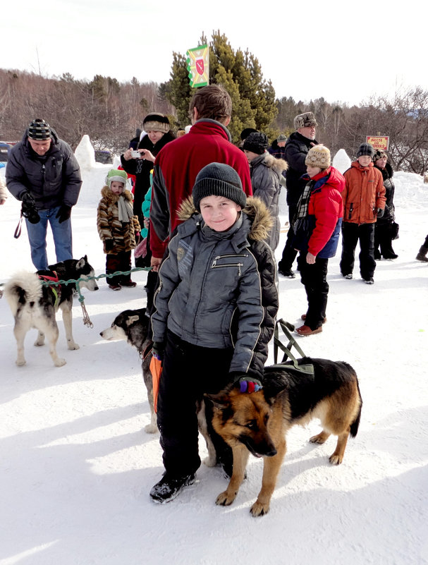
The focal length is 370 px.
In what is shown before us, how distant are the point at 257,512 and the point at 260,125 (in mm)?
17018

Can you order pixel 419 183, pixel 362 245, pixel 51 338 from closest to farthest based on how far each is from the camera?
1. pixel 51 338
2. pixel 362 245
3. pixel 419 183

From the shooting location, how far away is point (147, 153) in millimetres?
4570

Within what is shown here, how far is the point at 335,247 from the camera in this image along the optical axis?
162 inches

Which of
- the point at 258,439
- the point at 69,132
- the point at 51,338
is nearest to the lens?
the point at 258,439

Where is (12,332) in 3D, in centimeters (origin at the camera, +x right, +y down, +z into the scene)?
(-229, 57, 425)

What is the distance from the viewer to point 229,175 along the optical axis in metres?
1.79

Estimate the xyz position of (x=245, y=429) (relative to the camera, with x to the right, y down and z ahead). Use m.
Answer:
(0.15, 0.71, 1.81)

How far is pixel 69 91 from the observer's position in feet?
71.2

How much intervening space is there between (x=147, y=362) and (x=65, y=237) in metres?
2.83

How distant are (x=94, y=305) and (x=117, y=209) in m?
1.39

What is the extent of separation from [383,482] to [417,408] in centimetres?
94

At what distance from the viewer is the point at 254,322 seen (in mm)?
1816

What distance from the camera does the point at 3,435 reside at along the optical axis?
8.74 feet

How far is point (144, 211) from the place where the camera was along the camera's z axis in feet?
15.3

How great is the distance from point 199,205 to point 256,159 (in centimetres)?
290

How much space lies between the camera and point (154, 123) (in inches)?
181

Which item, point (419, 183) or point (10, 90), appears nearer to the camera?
point (419, 183)

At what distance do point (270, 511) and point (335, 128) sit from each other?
30872 mm

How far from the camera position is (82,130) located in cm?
1988

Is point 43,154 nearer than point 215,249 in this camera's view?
No

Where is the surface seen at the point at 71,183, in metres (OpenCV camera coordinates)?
(-1.79, -1.25, 4.70)

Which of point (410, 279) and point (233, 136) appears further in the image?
point (233, 136)
